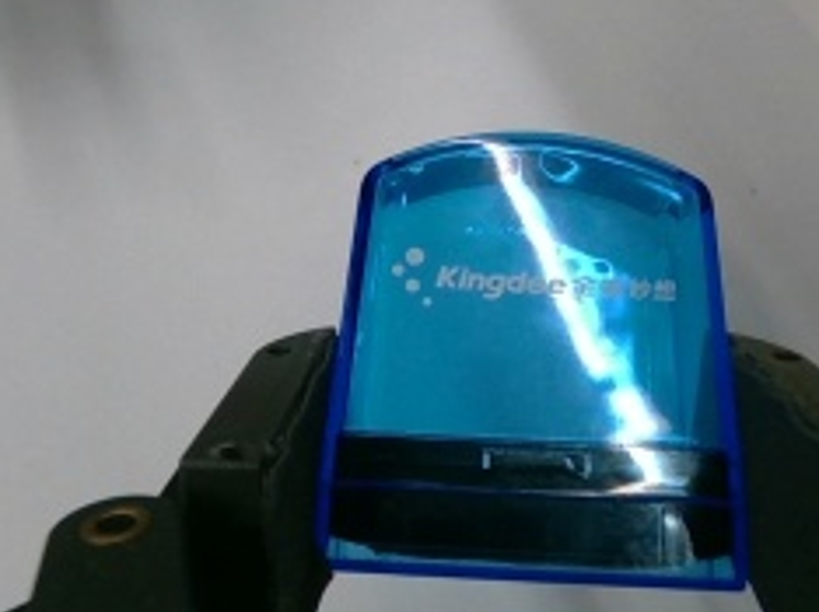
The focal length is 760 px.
<question>Across, is the blue translucent case bigger than 20 mm?</question>
<answer>Yes.</answer>
